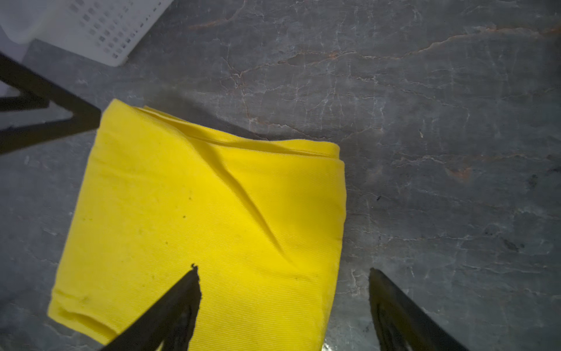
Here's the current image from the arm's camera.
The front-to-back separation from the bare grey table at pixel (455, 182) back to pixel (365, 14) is 2.2 in.
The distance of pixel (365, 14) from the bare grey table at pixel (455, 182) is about 8.2 in.
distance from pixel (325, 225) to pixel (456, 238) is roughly 4.8 in
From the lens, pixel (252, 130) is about 9.9 in away.
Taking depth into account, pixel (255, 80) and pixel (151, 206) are 7.6 in apart.
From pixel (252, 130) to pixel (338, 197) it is 5.3 in.
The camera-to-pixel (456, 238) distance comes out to 7.1 in.
